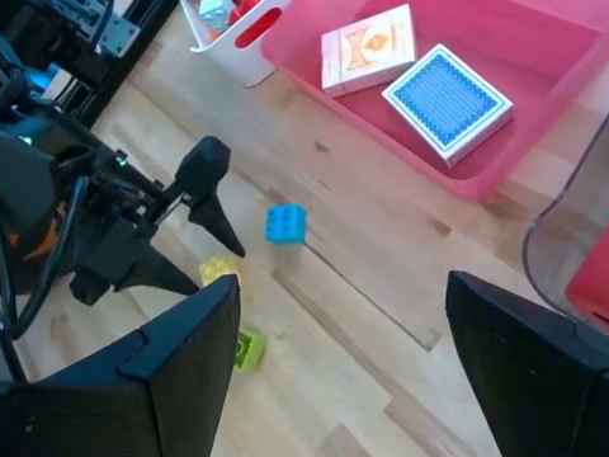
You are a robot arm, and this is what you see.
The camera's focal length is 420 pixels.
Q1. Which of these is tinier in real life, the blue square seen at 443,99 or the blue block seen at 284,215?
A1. the blue block

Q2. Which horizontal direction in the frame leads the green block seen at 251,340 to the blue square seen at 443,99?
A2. right

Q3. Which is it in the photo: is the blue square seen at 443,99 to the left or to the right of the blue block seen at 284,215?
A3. right

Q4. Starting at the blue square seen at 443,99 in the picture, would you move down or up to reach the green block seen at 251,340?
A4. down

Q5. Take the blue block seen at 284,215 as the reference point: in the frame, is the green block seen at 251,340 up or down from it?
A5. down

